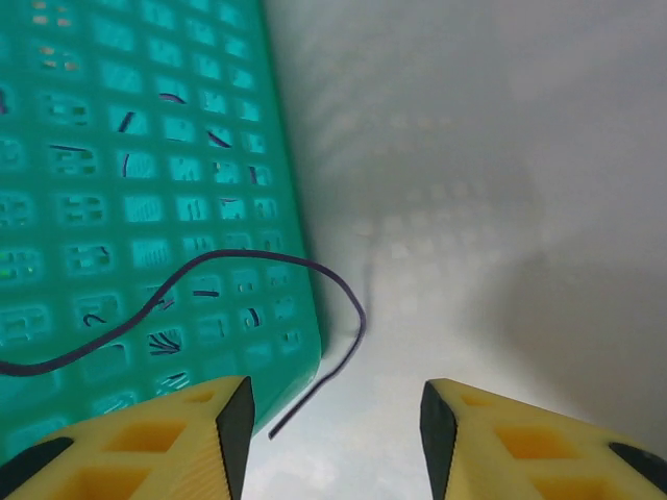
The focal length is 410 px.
Please determine whether the point at (x=385, y=368) is closer to the camera than the teal basket at (x=125, y=156).
Answer:
no
Distance between the point at (x=659, y=383) and the teal basket at (x=125, y=156) please
Report lengths in centimetres.
Answer:
around 12.9 cm
Say how far the point at (x=323, y=184) is from the point at (x=576, y=249). Report lengths in centimetres.
Answer:
around 7.9 cm
distance from camera to the point at (x=501, y=343), in centimetres?
Answer:
around 9.9 cm
Of the point at (x=367, y=35) and the point at (x=323, y=184), which sits deeper in the scene?
Answer:
the point at (x=323, y=184)
Checking: how far is the point at (x=385, y=368) from the point at (x=354, y=421), in centimetres?
Answer:
around 2.8 cm
